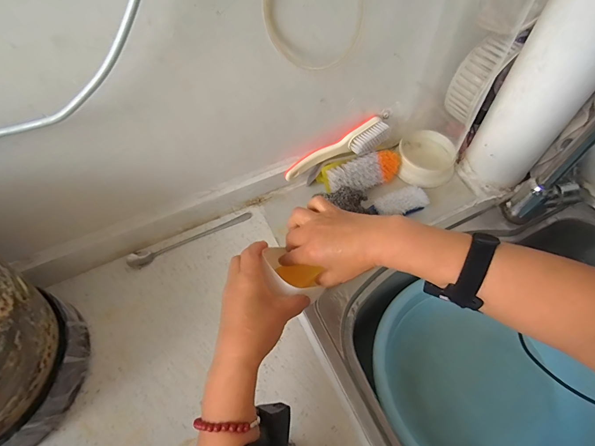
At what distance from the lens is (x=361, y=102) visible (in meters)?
0.568

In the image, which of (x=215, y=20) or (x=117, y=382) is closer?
(x=215, y=20)

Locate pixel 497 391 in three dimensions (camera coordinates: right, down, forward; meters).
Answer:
(0.332, 0.279, 0.558)

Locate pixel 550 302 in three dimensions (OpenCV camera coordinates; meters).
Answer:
(0.211, 0.067, 0.278)

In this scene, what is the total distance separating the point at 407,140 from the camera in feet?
2.104

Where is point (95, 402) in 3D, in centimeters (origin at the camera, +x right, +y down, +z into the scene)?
(-25.2, 22.6, 45.5)

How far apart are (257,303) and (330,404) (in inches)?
7.62

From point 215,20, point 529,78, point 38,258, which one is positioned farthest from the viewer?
point 38,258

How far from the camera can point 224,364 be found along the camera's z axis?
0.314m

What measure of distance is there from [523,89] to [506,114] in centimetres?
4.5

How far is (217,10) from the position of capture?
0.366 m

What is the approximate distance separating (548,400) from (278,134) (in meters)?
0.593

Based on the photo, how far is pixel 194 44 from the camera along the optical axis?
1.255 feet

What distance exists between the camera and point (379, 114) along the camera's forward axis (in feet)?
1.981

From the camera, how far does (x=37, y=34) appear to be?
320 mm

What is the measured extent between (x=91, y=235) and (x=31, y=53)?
0.863 feet

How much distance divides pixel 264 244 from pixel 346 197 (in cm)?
16.6

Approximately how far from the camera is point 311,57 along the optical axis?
1.469 feet

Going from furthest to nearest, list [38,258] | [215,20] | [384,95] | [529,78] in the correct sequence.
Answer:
[384,95], [38,258], [529,78], [215,20]

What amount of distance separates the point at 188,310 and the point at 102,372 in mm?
127

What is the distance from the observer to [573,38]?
387mm

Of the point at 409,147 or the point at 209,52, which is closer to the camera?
the point at 209,52

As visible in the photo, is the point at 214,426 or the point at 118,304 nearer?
the point at 214,426
